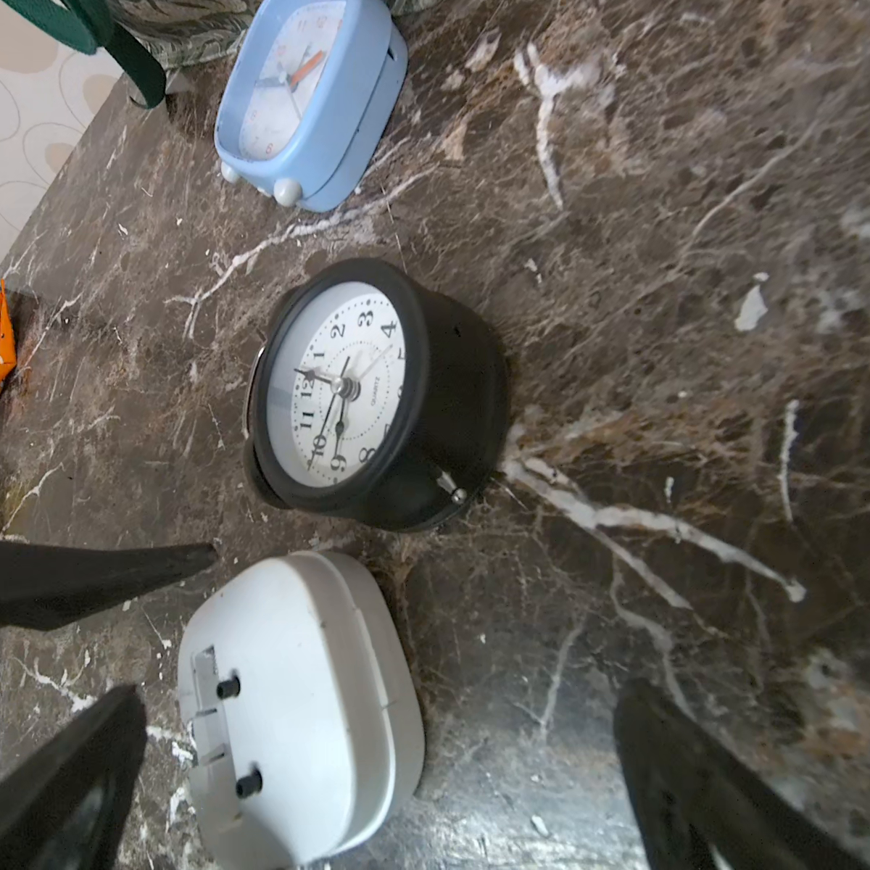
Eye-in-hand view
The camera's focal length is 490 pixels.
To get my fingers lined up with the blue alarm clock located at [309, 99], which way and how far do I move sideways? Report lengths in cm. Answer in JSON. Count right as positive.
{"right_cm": -3.2}
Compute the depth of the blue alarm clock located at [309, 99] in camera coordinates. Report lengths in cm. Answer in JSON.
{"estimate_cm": 21.8}
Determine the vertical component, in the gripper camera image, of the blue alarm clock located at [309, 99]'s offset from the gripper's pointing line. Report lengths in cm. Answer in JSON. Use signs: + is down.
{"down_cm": -11.4}
